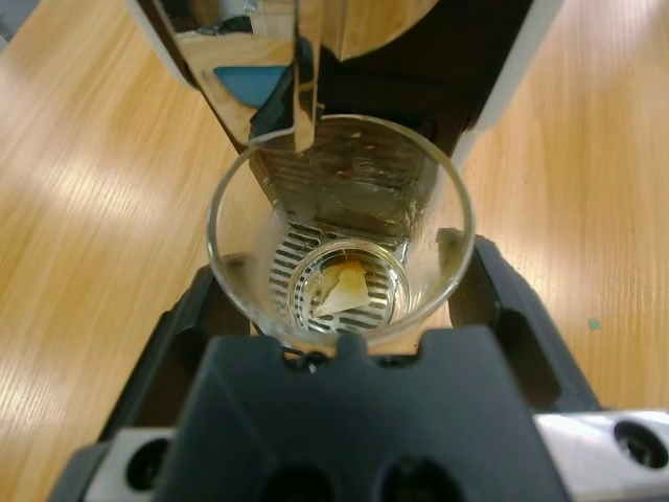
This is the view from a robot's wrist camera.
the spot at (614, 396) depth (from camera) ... 17.0 cm.
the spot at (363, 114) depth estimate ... 9.1 cm.
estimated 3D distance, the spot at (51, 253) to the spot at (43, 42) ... 22.8 cm.
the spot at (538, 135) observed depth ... 22.2 cm.
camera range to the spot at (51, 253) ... 20.9 cm.
